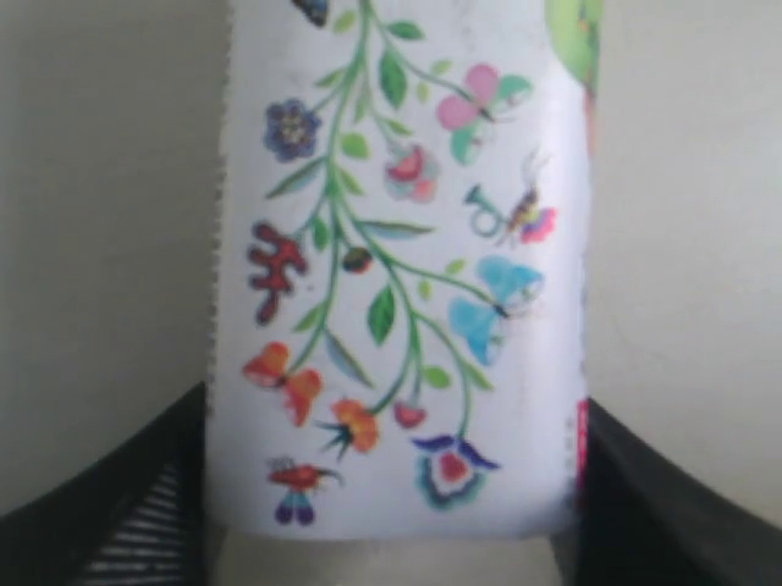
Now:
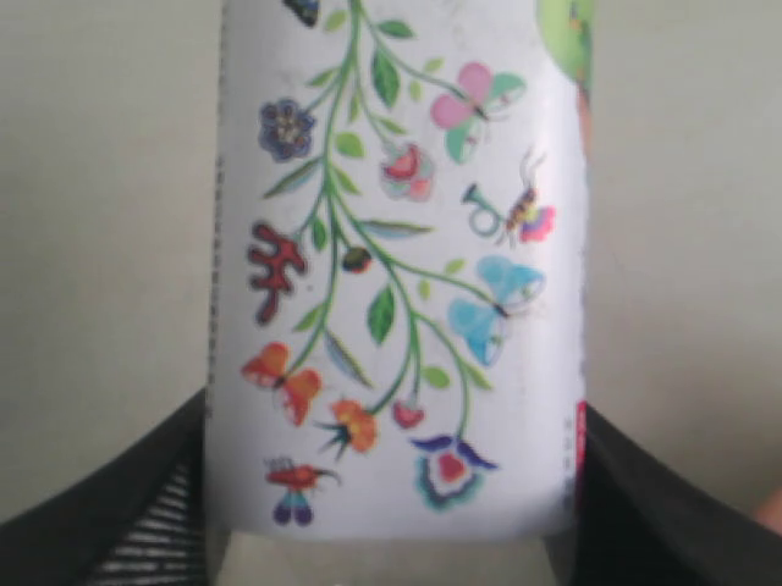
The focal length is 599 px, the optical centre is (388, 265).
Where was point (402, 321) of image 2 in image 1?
moved
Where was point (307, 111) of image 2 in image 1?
moved
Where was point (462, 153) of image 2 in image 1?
moved
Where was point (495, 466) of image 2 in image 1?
moved
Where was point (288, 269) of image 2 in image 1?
moved
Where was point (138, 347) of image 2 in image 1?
out of view
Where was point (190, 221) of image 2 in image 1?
out of view
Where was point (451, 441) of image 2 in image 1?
moved
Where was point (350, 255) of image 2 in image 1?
moved
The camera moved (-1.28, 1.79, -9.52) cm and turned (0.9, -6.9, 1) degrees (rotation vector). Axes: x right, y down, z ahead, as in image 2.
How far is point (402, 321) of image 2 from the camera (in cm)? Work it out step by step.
Match in image 1: it moved, so can't triangulate
Depth ≈ 8.7 cm
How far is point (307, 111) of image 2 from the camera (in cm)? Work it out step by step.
Match in image 1: it moved, so can't triangulate
Depth ≈ 8.7 cm
